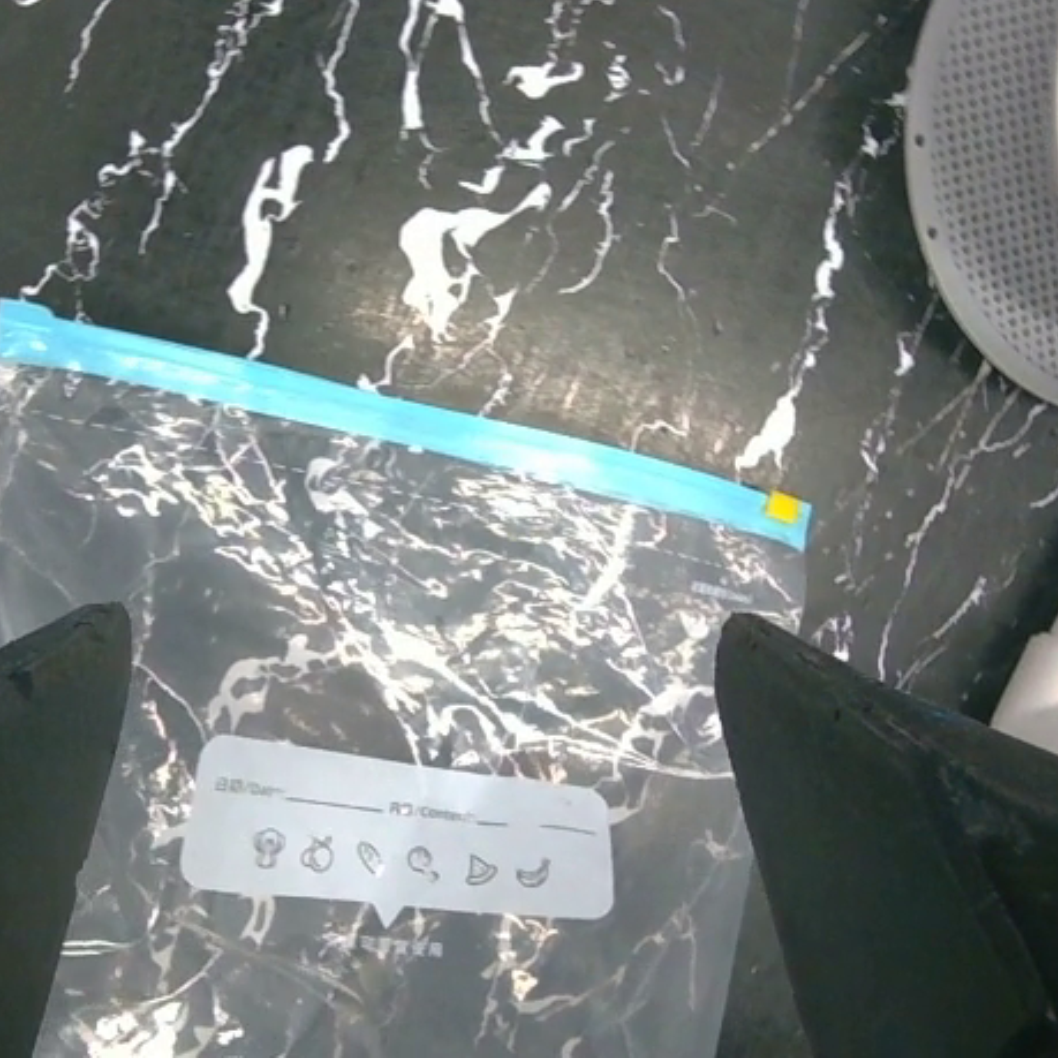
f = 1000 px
**Find the distance between the white label @ (397, 840) and the zipper @ (397, 413).**
I get 143 millimetres.

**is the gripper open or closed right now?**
The gripper is open.

**How long is the white label @ (397, 840) please?**
It's 147 millimetres long.

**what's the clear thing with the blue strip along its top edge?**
It's a transparent plastic zip bag.

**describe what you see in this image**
A clear zip bag with a blue seal, a yellow slider and a printed white label lies on a black marble-patterned surface between two dark gripper fingers, with part of a grey perforated object at the upper right.

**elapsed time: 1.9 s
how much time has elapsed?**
1.9 s have elapsed.

